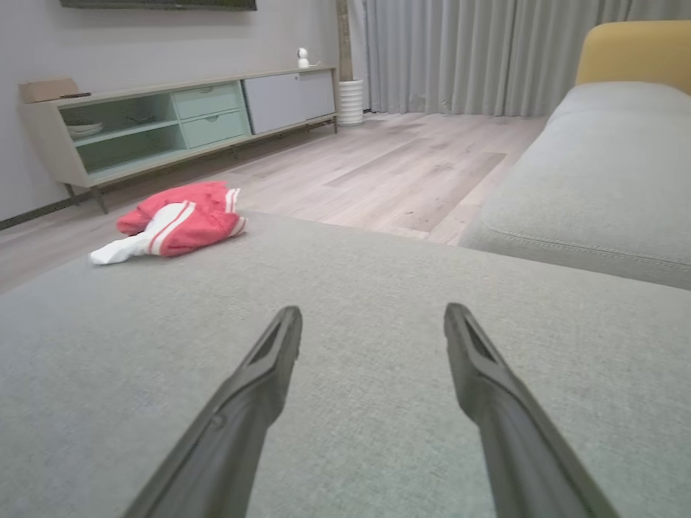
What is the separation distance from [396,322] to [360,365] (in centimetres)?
5.2

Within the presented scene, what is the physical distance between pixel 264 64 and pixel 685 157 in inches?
110.61

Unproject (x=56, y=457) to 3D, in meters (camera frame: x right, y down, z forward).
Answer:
(-0.180, 0.123, 0.214)

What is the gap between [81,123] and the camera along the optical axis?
1.820 metres

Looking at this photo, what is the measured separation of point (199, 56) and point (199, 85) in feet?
1.769

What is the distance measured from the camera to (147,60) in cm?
216.6

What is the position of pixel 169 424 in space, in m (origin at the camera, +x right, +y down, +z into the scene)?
(-0.110, 0.104, 0.220)

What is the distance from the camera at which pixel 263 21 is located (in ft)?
8.961

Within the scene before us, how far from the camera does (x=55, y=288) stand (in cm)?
40.9

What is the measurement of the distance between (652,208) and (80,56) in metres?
2.474

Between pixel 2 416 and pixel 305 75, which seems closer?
pixel 2 416

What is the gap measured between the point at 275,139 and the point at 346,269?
2.990 metres

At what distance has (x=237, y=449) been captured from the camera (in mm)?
65

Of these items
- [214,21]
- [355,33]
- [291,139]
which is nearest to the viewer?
[214,21]

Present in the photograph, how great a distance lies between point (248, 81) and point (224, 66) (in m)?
0.437

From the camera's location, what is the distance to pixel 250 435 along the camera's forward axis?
7.0 centimetres

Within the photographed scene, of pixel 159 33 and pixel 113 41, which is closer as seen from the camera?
pixel 113 41

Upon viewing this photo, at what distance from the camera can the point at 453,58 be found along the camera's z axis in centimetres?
338.2

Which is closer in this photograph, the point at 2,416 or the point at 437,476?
the point at 437,476

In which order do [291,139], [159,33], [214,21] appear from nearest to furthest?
[159,33], [214,21], [291,139]

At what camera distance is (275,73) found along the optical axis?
8.014 feet

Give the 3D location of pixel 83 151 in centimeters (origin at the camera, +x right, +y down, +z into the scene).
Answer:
(-129.6, -53.0, 184.5)

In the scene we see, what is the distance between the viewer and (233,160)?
8.441 feet
